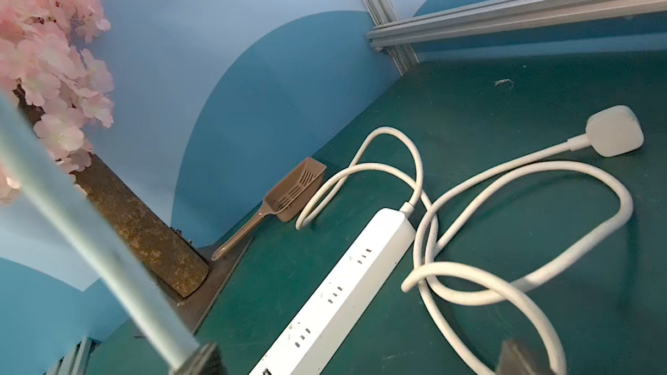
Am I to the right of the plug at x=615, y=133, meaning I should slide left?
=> no
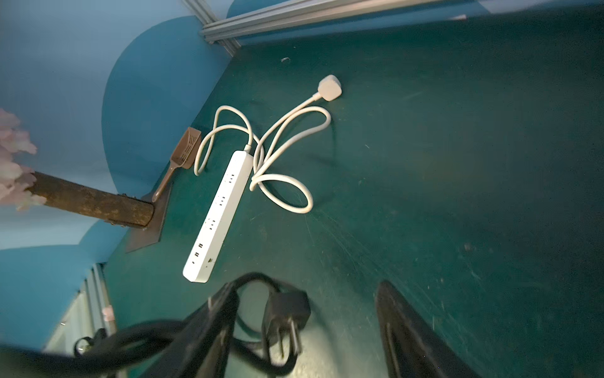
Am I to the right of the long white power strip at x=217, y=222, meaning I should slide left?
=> yes
